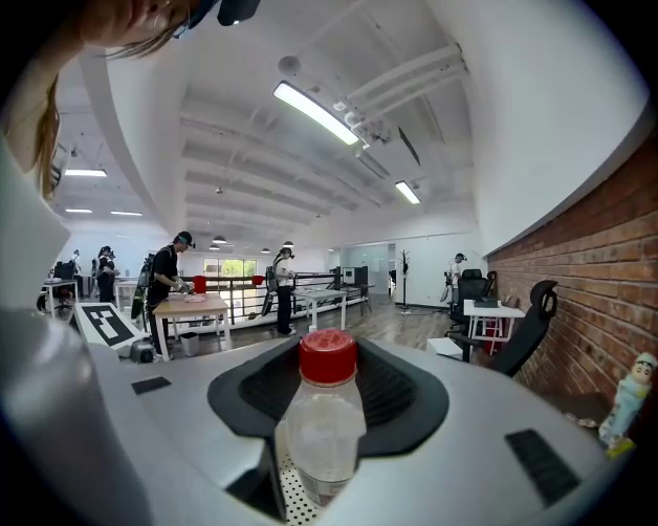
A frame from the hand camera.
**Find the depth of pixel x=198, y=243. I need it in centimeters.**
512.3 centimeters

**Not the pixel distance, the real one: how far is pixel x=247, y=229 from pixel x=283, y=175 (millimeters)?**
3065 millimeters

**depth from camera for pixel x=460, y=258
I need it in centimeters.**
345.0 centimeters

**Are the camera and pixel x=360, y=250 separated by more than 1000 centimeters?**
No

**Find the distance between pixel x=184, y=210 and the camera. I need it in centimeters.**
429.9 centimeters

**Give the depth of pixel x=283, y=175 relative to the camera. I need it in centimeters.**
376.5 centimeters

